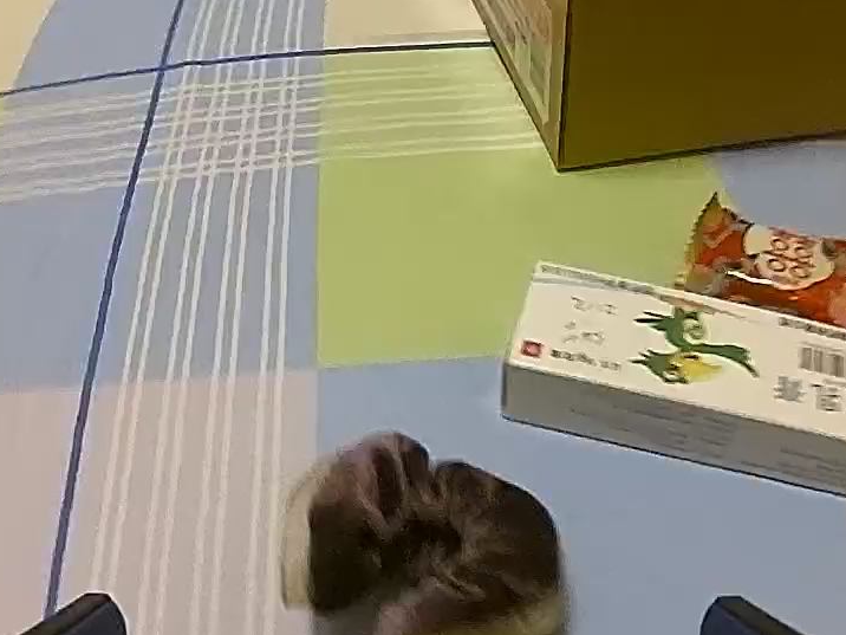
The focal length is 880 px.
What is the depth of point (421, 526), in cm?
19.0
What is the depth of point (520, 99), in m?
0.331
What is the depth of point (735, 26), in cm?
26.0
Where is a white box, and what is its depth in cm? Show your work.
Location: (671, 371)
Edges: (718, 465), (754, 308)
Span in pixels = sqrt((754 - 718)^2 + (465 - 308)^2) = 161 px
Real span: about 4.4 cm
Distance = focal length * real span / span in pixels = 880 * 4.4 / 161 = 24.0 cm
